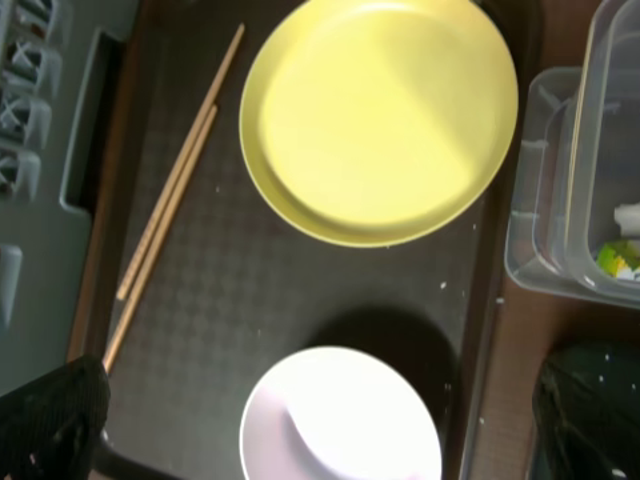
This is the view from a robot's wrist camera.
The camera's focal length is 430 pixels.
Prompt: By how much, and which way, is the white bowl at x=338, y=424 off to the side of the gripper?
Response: 0.6 in to the right

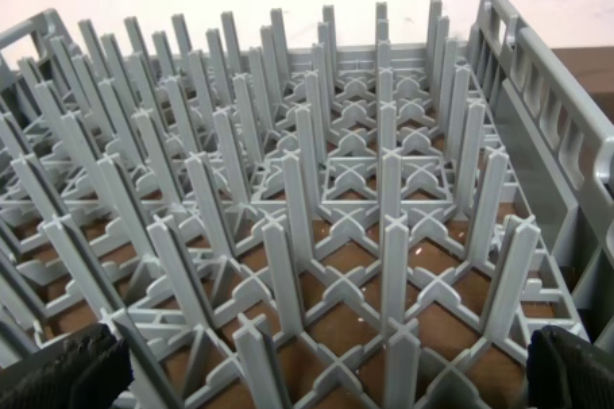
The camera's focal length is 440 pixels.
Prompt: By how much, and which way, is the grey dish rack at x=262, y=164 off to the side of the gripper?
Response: 1.8 in to the left

